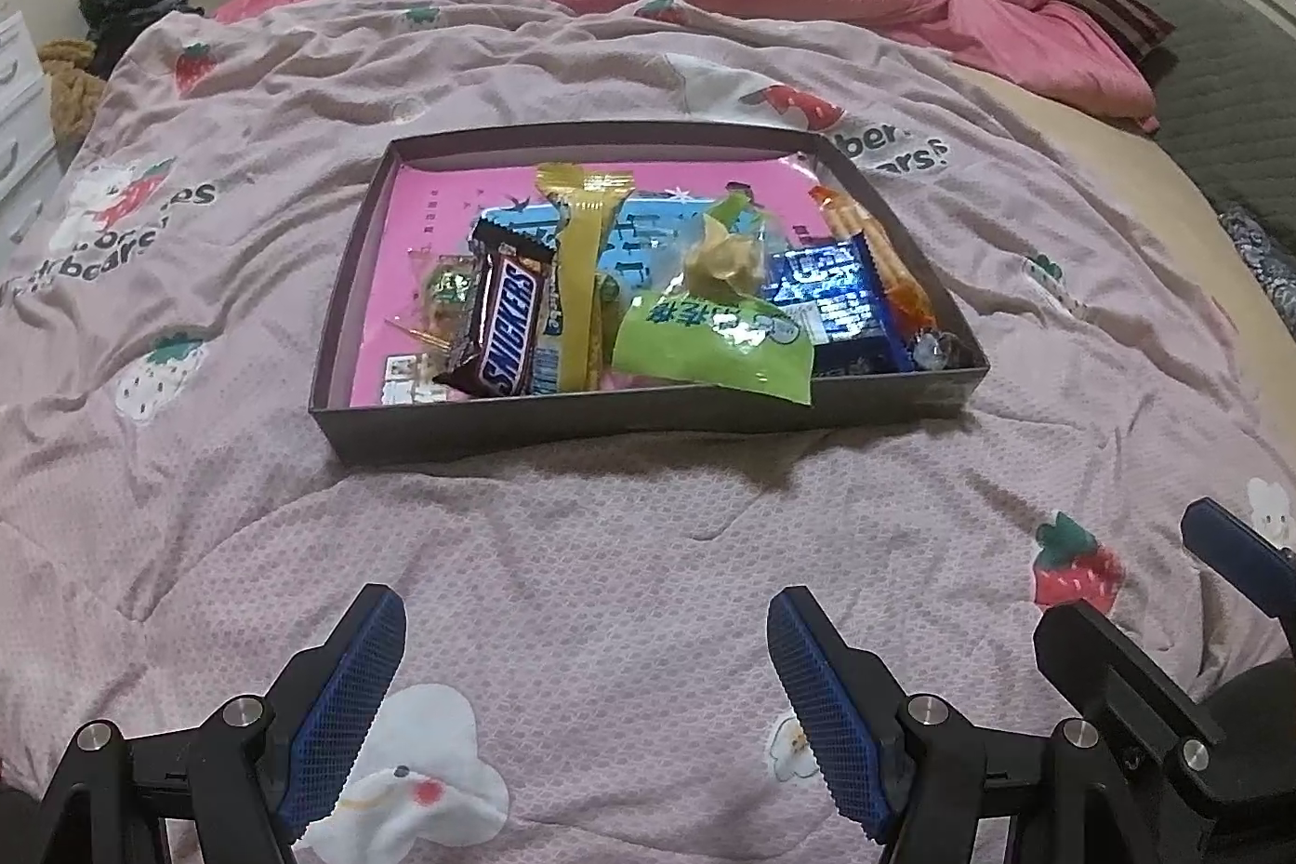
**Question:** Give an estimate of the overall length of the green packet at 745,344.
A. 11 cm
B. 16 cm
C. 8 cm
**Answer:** C

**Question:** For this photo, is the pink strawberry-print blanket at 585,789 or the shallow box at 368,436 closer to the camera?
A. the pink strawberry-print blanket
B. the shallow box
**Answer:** A

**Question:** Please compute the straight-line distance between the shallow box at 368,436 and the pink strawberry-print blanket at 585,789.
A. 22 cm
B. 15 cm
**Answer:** B

